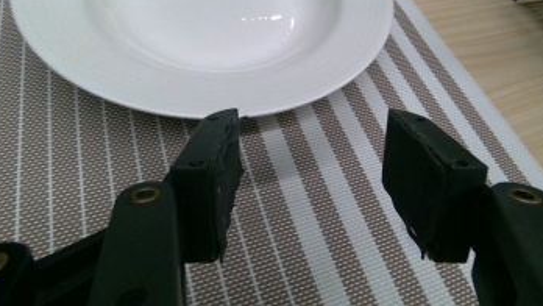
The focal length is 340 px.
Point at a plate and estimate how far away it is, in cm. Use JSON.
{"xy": [195, 10], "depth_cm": 21.9}
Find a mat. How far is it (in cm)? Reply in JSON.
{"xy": [49, 167], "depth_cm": 15.7}
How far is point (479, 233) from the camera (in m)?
0.072
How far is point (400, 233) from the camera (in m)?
0.163
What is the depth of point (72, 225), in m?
0.145
